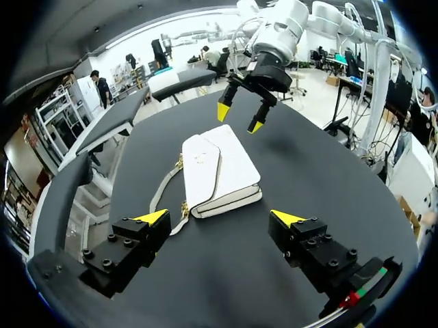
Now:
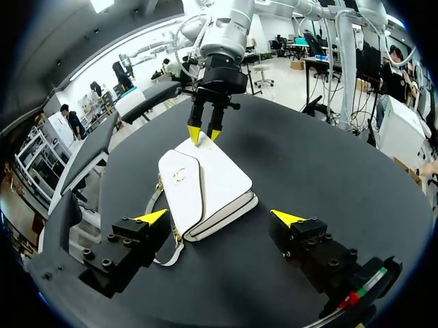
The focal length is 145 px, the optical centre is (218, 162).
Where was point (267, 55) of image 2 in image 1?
[306, 64]
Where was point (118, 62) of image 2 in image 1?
[157, 40]
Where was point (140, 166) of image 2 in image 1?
[164, 143]
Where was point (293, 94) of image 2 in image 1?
[322, 108]
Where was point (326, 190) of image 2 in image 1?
[325, 204]
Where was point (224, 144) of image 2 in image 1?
[246, 141]
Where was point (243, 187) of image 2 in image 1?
[251, 180]
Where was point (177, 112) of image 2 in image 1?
[208, 101]
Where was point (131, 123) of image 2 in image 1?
[160, 101]
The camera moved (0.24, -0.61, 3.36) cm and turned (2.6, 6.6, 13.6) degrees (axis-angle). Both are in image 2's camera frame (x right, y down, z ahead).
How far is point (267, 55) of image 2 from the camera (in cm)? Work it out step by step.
In image 1: (306, 64)
Lens distortion: too large to triangulate
Estimated depth ~ 411.3 cm
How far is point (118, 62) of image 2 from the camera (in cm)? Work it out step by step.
In image 1: (157, 40)
Lens distortion: too large to triangulate
Estimated depth ~ 257.2 cm
